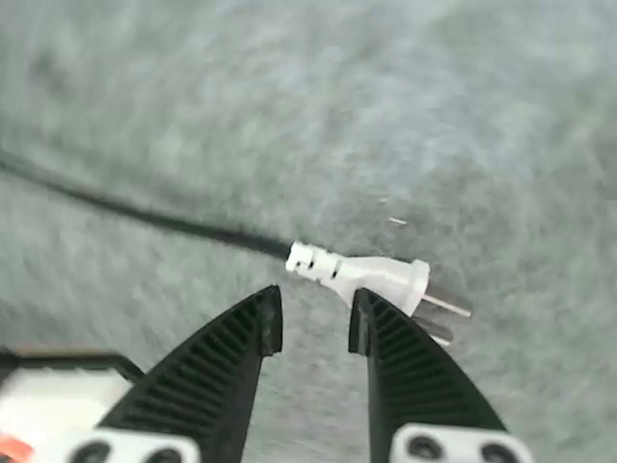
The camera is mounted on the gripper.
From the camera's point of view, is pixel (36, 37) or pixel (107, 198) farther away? pixel (107, 198)
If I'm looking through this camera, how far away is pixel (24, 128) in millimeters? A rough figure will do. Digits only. 115
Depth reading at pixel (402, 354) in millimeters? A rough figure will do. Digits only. 99
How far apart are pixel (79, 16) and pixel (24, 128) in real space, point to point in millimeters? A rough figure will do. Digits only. 37
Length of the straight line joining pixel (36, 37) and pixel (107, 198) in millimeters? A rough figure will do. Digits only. 44
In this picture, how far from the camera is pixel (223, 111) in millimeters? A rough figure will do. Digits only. 105
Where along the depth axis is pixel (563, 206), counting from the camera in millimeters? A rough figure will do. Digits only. 106
